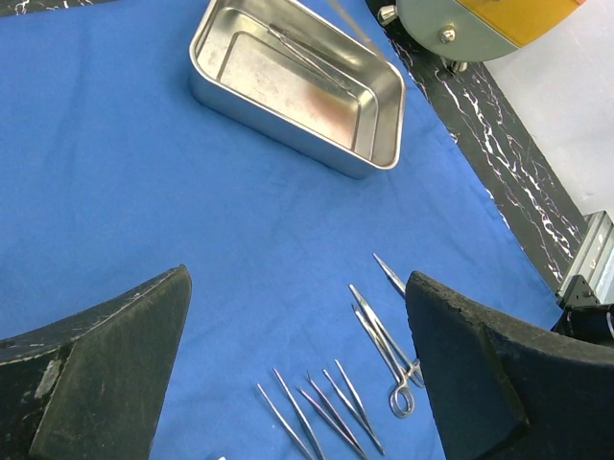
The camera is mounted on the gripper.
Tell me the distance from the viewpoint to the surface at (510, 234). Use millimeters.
553 mm
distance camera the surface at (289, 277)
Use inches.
14.2 in
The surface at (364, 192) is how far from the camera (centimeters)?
43.7 cm
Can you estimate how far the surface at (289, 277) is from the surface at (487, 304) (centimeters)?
28.7 cm
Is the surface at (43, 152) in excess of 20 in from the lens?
no
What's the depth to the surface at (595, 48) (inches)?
23.4 in
